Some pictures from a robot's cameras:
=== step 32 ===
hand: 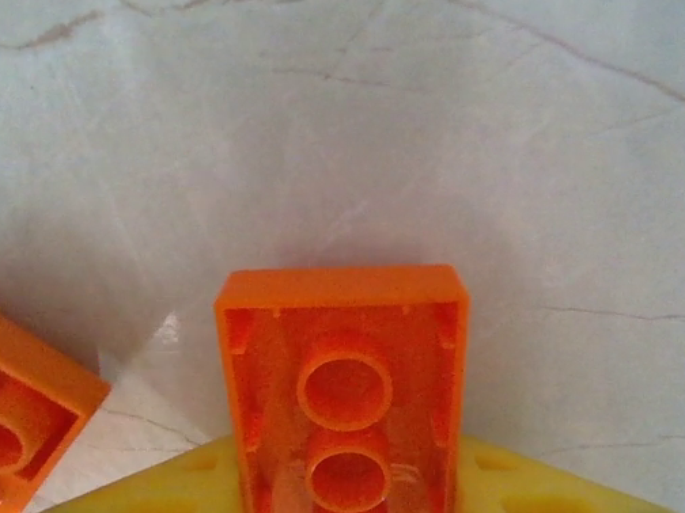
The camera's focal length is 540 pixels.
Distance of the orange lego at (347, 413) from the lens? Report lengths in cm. 7.4 centimeters
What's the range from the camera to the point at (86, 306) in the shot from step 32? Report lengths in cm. 8.6 centimeters
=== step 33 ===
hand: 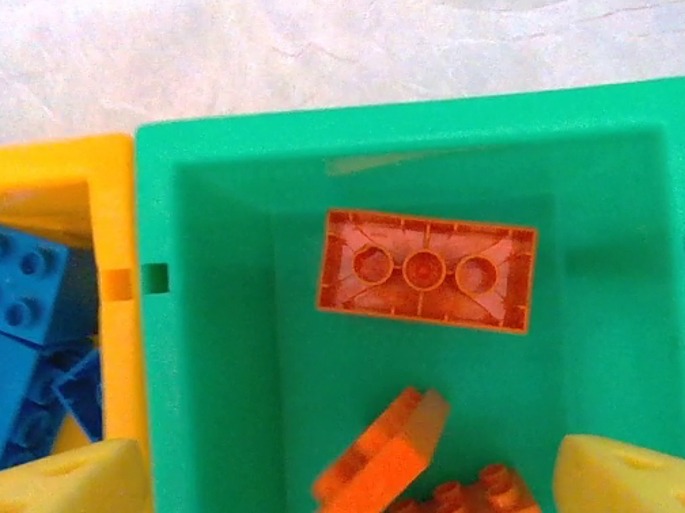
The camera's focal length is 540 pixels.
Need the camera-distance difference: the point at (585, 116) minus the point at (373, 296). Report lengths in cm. -5.9 centimeters
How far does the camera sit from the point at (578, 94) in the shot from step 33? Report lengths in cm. 10.7 centimeters
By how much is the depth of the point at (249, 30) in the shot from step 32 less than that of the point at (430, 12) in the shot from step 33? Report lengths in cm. 11.7 centimeters
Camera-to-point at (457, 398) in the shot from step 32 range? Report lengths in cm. 7.1 centimeters
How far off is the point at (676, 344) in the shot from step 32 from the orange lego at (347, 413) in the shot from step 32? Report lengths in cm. 5.5 centimeters
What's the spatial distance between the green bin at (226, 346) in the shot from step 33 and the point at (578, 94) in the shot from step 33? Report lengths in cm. 10.0 centimeters
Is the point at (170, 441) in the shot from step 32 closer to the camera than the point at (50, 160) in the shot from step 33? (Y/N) Y
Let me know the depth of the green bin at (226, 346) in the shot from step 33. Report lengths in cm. 13.8 centimeters
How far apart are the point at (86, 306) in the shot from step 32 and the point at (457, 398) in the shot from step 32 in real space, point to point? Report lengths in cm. 6.0 centimeters
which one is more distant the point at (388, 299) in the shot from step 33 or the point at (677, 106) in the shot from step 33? the point at (388, 299) in the shot from step 33
